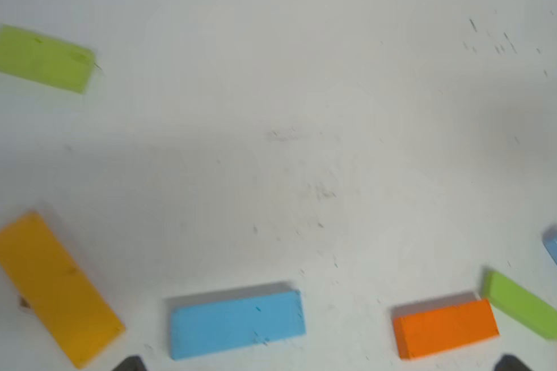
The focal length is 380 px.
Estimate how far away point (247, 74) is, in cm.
35.1
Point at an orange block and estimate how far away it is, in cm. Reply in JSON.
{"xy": [442, 329], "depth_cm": 30.2}
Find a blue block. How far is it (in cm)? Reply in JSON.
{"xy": [215, 327], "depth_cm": 24.6}
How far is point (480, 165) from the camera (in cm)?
39.9
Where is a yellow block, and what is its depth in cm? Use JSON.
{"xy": [83, 324], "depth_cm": 22.5}
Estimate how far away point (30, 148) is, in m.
0.26
